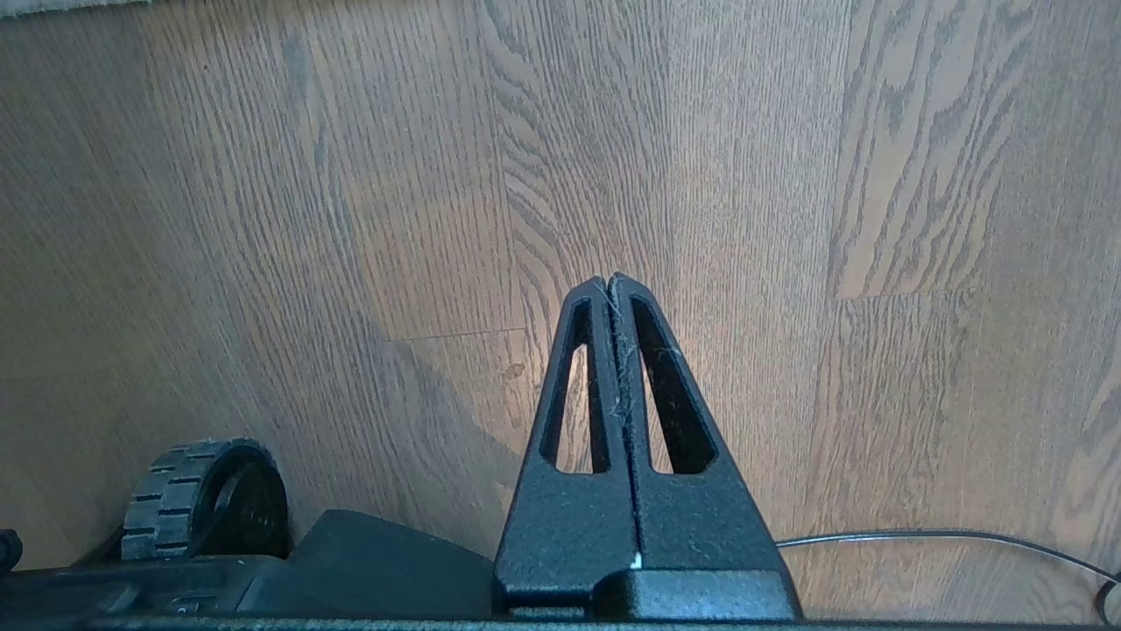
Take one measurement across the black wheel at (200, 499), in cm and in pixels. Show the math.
Actual size ≈ 12.2 cm
Edges: (131, 501), (285, 497)
Apparent size = √((285 − 131)² + (501 − 497)²) = 154 px
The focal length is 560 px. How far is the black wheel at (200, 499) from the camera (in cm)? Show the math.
Depth = focal length × actual size / apparent size = 560 × 12.2 / 154 = 44.4 cm
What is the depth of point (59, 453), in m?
0.54
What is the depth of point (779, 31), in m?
0.38
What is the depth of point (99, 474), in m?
0.55
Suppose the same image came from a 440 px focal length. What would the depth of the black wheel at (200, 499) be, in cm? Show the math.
Depth = focal length × actual size / apparent size = 440 × 12.2 / 154 = 34.9 cm
